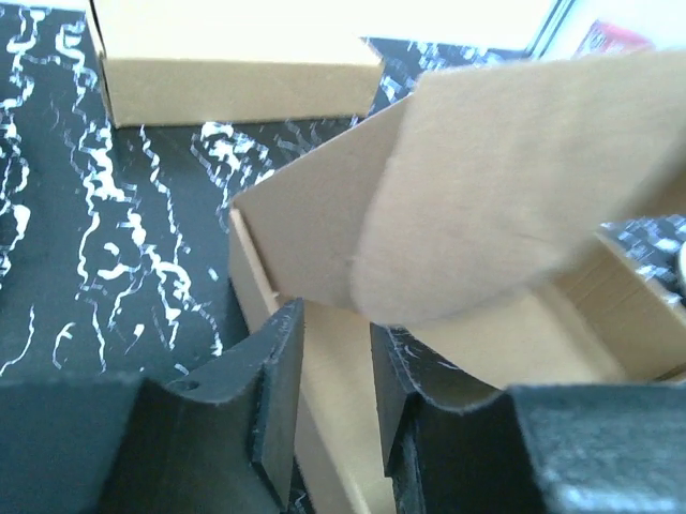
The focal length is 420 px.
- What's the distance from my viewpoint to the spot at (612, 303)? Tell me briefly.
- The depth is 31.4 centimeters.
- Is the spot at (128, 254) more distant from the camera than 50 centimeters? (yes/no)
- no
- Estimate the distance between the camera and the spot at (130, 132). Tell me briefly.
- It's 35.9 centimeters away.
- i need the depth for the spot at (557, 381)
Tell me briefly.
- That's 29.2 centimeters.
- How much distance separates the camera from the spot at (302, 44)? Tell me briefly.
- Roughly 41.1 centimeters from the viewpoint.
- What depth would a depth sensor at the camera report for the spot at (660, 268)? Tell me briefly.
- Approximately 41.2 centimeters.
